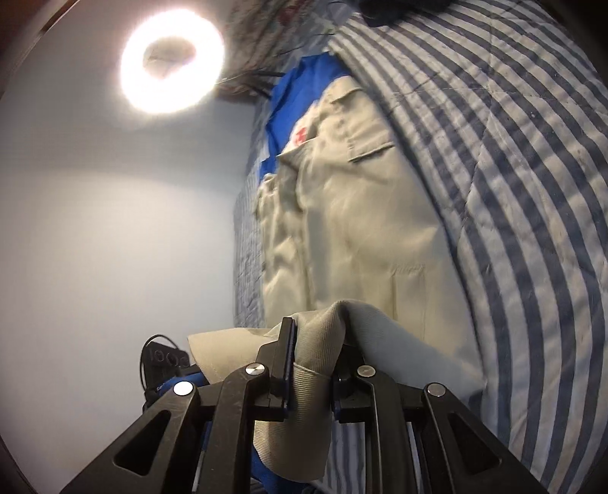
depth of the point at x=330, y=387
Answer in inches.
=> 3.2
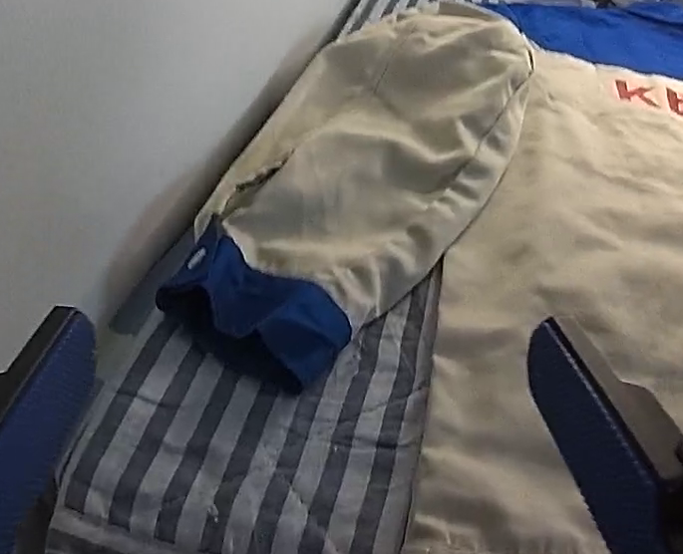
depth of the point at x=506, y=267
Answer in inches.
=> 15.0
